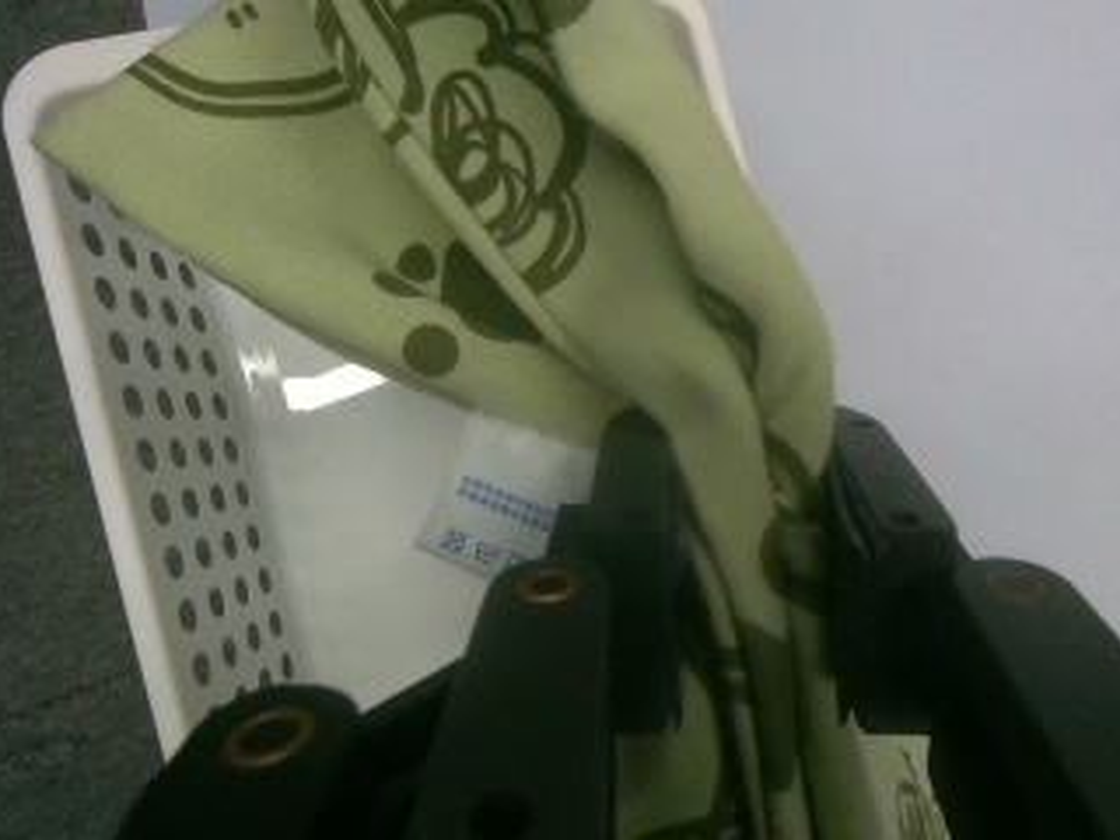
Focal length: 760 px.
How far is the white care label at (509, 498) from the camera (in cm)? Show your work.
True size ≈ 2.4 cm
Endpoints: (479, 573), (536, 434)
Size in the image = sqrt((536 - 479)^2 + (573 - 434)^2) = 150 px
Distance = focal length * true size / size in the image = 760 * 2.4 / 150 = 12.2 cm
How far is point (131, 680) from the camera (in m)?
0.861
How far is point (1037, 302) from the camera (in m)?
0.306
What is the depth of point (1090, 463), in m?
0.310
